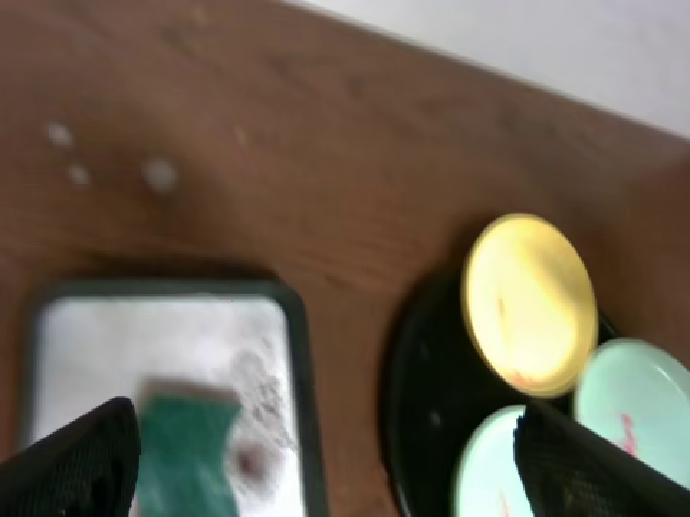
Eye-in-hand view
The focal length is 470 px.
- the spot at (x=186, y=312) camera range: 35 cm
- the spot at (x=683, y=362)/the spot at (x=273, y=272) farther from lens: the spot at (x=683, y=362)
- farther from viewpoint the spot at (x=97, y=325) vs the spot at (x=216, y=295): the spot at (x=216, y=295)
